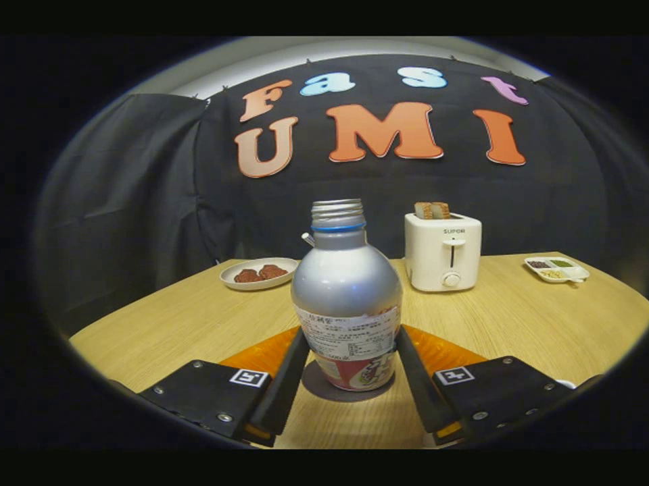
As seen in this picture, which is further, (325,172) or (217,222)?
(217,222)

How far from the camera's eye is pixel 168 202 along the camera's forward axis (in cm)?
92.7

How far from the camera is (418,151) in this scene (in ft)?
2.066

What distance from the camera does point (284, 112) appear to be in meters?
0.797

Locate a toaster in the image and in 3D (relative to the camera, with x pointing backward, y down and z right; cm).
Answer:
[443,252], at (-34.4, 1.7, 20.4)

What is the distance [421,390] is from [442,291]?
1.156 ft

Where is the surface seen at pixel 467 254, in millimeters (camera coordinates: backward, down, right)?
(-323, 20, 244)

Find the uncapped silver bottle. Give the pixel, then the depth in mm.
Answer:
(347, 290), 97 mm

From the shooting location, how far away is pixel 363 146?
0.707m

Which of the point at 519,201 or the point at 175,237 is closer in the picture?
the point at 519,201

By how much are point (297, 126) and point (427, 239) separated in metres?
0.754

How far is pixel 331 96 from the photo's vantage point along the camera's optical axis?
69.5 cm

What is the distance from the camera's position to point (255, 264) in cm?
66.1

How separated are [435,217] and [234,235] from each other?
99.8 centimetres

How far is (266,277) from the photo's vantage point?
1.788ft

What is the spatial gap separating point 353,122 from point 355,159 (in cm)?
17.0

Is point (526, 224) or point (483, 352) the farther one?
point (526, 224)

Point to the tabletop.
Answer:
(178, 324)

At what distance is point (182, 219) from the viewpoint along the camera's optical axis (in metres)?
0.993

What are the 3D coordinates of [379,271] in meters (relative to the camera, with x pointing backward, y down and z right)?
(-0.103, 0.016, 0.026)
